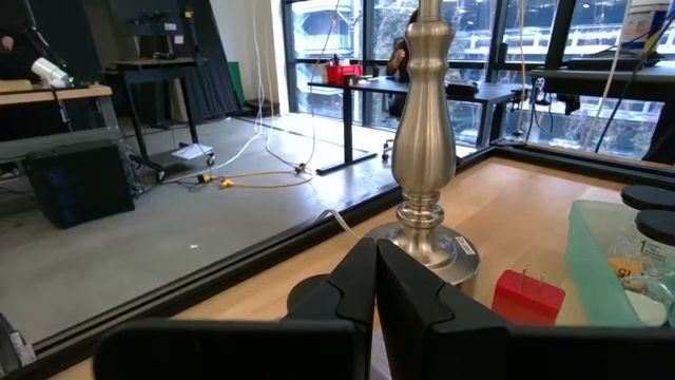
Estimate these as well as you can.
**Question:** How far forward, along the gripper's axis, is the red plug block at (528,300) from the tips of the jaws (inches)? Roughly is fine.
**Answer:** 5

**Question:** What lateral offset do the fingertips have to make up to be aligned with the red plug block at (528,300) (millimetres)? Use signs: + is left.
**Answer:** -135

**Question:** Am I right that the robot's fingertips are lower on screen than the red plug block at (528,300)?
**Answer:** no

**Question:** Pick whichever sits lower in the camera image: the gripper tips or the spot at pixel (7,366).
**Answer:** the spot at pixel (7,366)

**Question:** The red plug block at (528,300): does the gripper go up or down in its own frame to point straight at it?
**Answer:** down

